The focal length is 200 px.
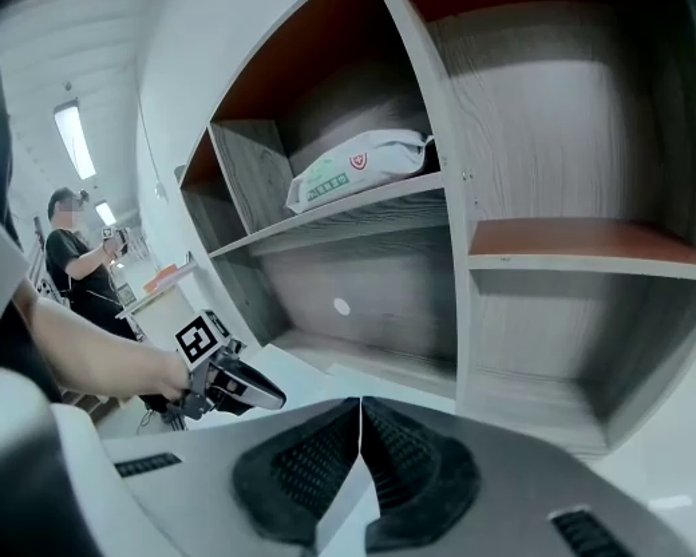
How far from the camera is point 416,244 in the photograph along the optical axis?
305mm

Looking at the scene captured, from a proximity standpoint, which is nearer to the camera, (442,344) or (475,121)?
(475,121)

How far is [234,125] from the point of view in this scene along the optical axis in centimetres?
28.3

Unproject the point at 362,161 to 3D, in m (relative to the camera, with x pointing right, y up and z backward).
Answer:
(0.012, 0.112, -0.181)

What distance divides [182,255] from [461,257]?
1.919m

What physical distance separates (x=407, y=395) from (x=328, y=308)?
30.8 centimetres

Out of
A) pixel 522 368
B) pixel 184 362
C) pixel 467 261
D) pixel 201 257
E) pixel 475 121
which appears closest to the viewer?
pixel 467 261

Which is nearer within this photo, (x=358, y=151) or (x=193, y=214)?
(x=358, y=151)

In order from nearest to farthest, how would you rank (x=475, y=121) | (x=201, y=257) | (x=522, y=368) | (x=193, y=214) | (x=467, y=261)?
(x=467, y=261)
(x=475, y=121)
(x=522, y=368)
(x=193, y=214)
(x=201, y=257)

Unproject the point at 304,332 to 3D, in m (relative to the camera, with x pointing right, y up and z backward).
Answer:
(-0.145, -0.178, -0.648)

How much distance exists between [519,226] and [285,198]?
373 mm

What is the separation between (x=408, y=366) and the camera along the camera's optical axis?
0.397 m

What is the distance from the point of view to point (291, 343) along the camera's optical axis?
0.612m

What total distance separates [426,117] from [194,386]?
47.9cm

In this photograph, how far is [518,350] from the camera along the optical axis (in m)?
0.261

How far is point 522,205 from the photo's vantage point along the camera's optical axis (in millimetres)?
192

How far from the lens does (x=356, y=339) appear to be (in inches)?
20.32

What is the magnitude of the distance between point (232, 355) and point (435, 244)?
36.4 centimetres

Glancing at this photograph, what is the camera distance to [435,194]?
23.7 cm

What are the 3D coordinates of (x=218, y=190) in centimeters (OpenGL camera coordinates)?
(-38.5, 26.6, -53.3)

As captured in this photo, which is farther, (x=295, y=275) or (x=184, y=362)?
(x=295, y=275)

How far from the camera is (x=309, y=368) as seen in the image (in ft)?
1.542

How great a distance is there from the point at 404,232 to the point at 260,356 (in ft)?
1.744
